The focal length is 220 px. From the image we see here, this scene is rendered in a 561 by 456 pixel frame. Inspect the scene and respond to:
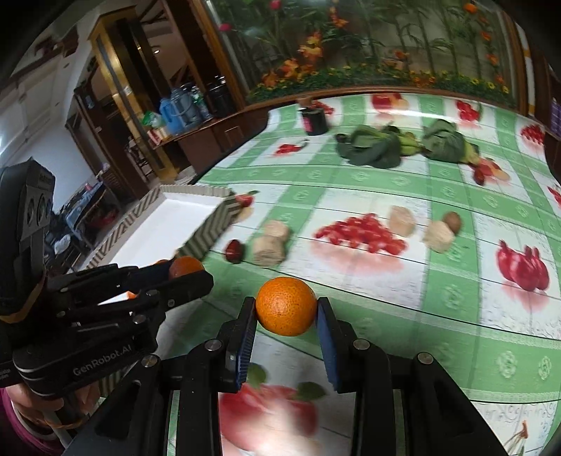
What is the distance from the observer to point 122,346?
6.7cm

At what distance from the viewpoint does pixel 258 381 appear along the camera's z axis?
143 mm

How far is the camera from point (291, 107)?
52.2 centimetres

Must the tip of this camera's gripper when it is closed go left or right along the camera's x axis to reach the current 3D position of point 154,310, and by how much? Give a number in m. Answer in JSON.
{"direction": "left", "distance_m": 0.070}

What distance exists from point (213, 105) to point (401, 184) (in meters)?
1.488

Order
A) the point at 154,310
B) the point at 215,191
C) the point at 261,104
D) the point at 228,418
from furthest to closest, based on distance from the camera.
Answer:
the point at 261,104
the point at 215,191
the point at 228,418
the point at 154,310

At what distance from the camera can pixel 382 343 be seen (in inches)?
5.39

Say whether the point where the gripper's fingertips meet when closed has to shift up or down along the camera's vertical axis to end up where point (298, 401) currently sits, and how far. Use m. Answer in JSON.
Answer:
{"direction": "down", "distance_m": 0.071}

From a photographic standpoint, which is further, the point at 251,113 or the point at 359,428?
the point at 251,113

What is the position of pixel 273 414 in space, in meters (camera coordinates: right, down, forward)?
(-0.007, 0.118, 0.122)

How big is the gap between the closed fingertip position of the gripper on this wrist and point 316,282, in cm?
6.9

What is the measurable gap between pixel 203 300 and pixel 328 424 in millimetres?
170

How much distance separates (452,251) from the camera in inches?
6.33

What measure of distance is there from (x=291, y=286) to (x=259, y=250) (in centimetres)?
9.9

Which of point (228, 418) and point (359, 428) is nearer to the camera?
point (359, 428)

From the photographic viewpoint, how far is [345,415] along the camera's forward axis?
0.109 metres

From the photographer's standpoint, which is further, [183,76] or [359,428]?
[183,76]

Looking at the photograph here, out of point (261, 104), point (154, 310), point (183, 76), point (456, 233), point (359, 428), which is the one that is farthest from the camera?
point (183, 76)

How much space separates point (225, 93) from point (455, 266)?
153.9 centimetres

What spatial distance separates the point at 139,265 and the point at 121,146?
3.828 metres

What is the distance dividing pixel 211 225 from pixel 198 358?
21.4 cm

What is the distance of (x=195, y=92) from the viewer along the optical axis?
122.5 centimetres

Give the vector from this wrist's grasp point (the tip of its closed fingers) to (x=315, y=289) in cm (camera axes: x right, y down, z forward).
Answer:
(2.8, -0.2, 5.7)

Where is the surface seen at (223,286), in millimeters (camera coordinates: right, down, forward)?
(-62, 39, 220)

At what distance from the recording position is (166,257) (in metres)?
0.279

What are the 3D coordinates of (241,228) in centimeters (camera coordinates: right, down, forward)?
(-5.4, -2.7, 27.7)

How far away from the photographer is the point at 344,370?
67 millimetres
